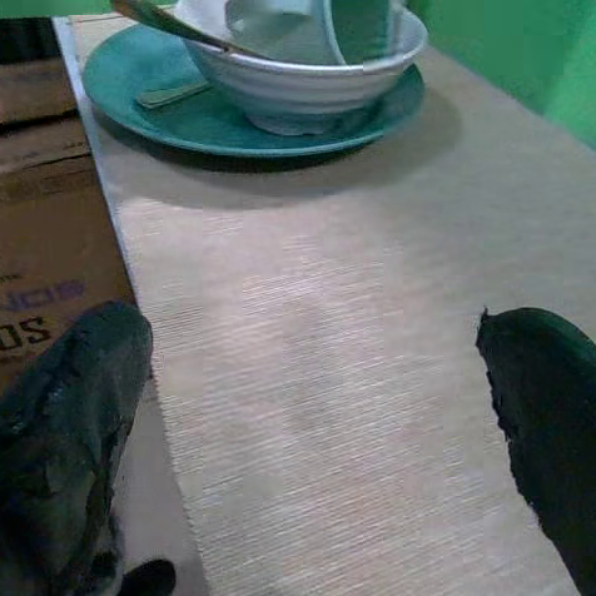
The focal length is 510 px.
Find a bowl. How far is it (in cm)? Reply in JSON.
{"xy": [287, 98], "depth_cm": 28.5}
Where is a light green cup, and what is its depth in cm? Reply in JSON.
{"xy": [301, 29], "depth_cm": 30.9}
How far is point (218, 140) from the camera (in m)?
0.333
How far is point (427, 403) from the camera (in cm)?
21.1
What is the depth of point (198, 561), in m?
0.168
